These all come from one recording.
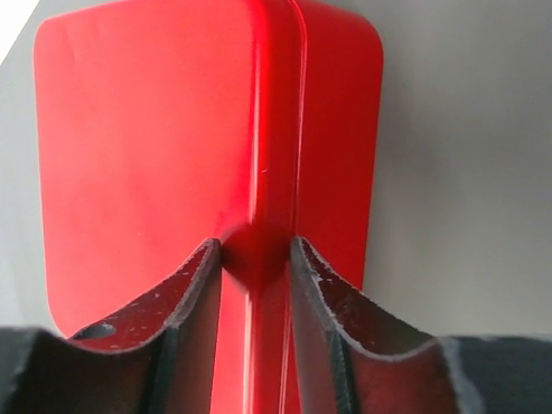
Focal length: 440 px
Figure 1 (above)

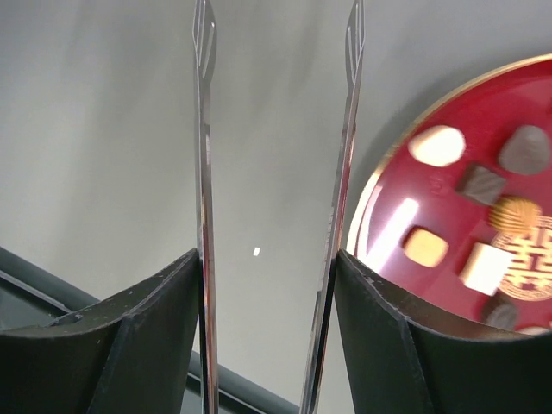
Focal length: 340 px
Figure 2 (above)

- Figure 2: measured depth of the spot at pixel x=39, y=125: 29cm
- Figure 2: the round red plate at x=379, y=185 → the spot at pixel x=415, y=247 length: 6cm
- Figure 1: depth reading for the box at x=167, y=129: 16cm
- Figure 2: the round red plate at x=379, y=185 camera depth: 27cm
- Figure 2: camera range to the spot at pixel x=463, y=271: 28cm
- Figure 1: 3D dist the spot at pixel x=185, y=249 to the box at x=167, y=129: 4cm
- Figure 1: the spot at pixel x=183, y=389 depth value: 7cm
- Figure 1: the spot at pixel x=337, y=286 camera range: 10cm
